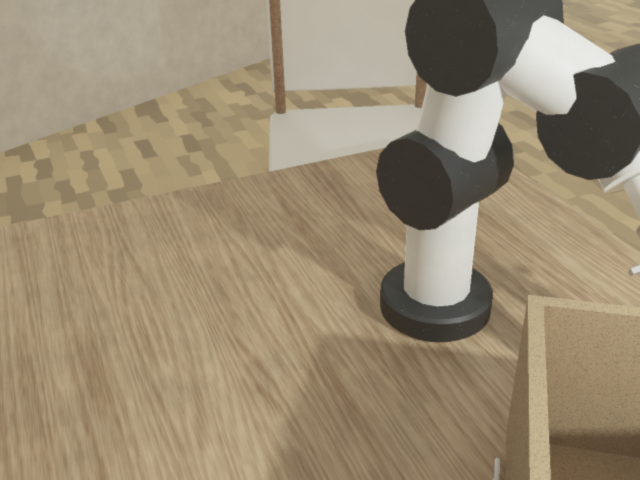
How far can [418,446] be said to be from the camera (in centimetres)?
71.4

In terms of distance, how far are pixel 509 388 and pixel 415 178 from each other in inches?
9.86

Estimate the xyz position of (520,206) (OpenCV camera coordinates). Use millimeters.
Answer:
(312, -52, 1116)

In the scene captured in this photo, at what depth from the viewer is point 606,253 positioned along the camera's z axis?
0.998 m

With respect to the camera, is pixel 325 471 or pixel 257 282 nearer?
pixel 325 471

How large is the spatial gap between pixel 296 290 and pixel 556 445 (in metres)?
0.379

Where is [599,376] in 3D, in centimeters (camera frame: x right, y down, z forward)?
(25.4, 12.4, 65.2)

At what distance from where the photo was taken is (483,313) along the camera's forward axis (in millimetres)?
845

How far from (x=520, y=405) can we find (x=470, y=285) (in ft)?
0.978

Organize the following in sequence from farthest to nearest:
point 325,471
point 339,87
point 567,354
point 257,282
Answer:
point 339,87, point 257,282, point 325,471, point 567,354

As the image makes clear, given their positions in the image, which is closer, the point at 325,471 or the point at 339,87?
the point at 325,471

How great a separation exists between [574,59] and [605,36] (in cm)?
372.9

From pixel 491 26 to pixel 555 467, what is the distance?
1.357 ft

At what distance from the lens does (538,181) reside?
2.557 m

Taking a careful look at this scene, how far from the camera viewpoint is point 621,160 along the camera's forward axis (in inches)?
25.97

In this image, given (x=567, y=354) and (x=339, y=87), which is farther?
(x=339, y=87)

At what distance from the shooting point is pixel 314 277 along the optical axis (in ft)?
3.173

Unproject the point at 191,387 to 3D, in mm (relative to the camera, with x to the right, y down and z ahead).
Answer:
(-142, 163, 794)

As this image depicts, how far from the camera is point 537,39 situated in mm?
656

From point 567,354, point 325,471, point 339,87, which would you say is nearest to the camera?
point 567,354

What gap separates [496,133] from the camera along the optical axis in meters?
0.780

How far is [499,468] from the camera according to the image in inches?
26.90

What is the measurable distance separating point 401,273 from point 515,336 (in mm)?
158
